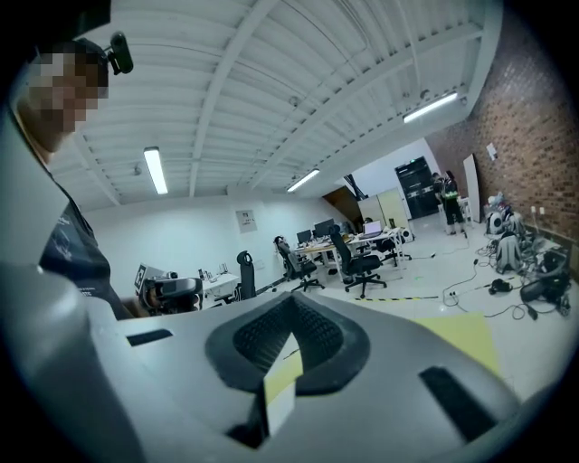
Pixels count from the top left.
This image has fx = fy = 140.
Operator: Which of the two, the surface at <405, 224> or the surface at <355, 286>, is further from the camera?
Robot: The surface at <405, 224>
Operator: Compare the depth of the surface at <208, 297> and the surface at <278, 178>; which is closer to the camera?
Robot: The surface at <208, 297>
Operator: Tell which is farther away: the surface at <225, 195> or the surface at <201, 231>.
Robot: The surface at <225, 195>
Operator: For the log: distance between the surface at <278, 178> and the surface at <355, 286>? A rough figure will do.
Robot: 3.5 m
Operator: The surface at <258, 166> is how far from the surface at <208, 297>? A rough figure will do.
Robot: 3.3 m
